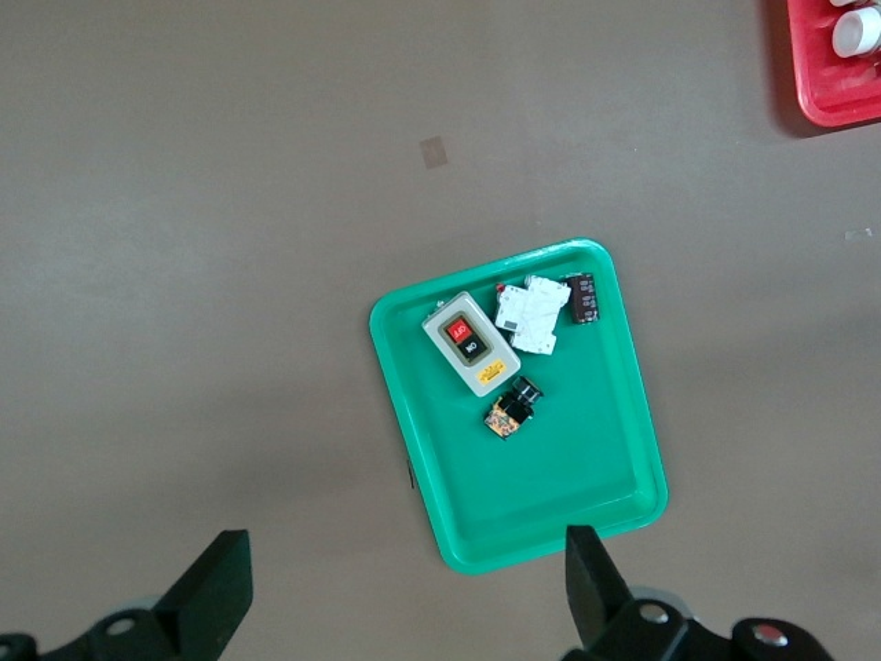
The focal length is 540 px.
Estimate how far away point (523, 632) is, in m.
0.641
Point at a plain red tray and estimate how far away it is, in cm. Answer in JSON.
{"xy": [840, 90], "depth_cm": 56.3}
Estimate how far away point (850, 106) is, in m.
0.562
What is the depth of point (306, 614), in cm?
63.1
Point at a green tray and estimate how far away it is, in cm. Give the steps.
Position in the image: (582, 462)
Edges: (405, 441), (639, 373)
Span in pixels = sqrt((639 - 405)**2 + (441 - 373)**2) = 244 px
Real span ~ 26.3 cm
Depth = focal length * real span / span in pixels = 540 * 26.3 / 244 = 58.2 cm
